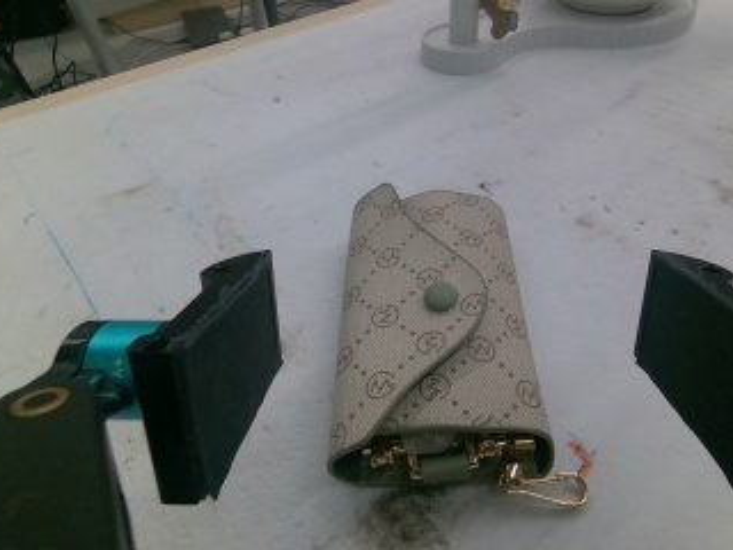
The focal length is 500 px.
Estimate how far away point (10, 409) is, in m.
0.062
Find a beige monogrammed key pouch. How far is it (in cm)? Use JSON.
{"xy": [440, 415], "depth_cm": 13.2}
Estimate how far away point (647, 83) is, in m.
0.322
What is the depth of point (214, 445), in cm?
7.5
